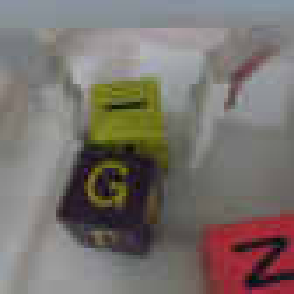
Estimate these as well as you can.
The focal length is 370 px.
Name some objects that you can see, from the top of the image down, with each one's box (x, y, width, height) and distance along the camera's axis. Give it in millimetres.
- yellow letter block: [91, 77, 77, 91], 175 mm
- purple letter block: [60, 147, 101, 109], 154 mm
- red letter block: [203, 214, 91, 80], 137 mm

